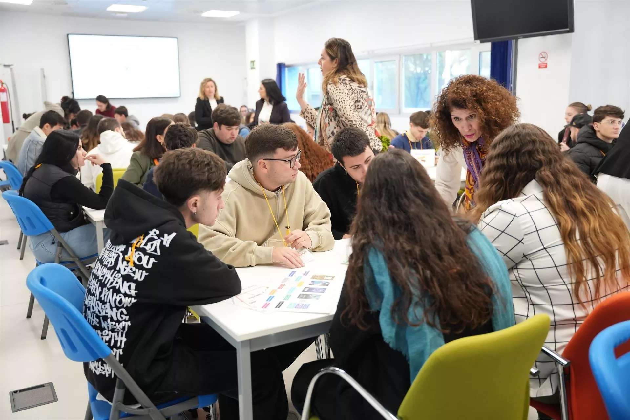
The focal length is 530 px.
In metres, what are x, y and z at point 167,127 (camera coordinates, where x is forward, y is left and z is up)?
(3.61, 1.01, 0.56)

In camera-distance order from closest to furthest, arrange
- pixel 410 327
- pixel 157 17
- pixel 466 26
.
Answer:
1. pixel 410 327
2. pixel 466 26
3. pixel 157 17

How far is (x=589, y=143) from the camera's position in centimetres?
411

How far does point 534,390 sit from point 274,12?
35.0 ft

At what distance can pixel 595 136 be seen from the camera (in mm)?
4113

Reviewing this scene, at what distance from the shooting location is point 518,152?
1716mm

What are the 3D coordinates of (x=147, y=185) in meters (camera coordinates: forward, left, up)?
(3.07, 0.98, 0.14)

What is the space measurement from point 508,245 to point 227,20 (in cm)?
1160

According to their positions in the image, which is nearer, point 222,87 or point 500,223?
point 500,223

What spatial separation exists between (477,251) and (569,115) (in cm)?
503

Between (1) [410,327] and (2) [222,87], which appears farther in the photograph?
(2) [222,87]

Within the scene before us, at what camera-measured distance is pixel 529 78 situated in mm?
6145

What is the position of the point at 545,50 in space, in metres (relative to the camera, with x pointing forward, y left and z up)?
(5.96, -2.61, 1.81)

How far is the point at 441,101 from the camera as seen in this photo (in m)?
2.74

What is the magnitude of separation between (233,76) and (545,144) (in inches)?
476

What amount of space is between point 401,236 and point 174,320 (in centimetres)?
77

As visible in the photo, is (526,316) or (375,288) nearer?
(375,288)

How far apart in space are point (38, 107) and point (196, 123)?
4763 mm

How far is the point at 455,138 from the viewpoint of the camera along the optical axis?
279cm

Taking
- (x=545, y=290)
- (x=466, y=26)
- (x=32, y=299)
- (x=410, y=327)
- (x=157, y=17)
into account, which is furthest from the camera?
(x=157, y=17)

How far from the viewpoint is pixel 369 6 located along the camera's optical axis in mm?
9078

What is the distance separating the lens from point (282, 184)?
2.36m

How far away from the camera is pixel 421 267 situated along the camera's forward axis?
123 cm
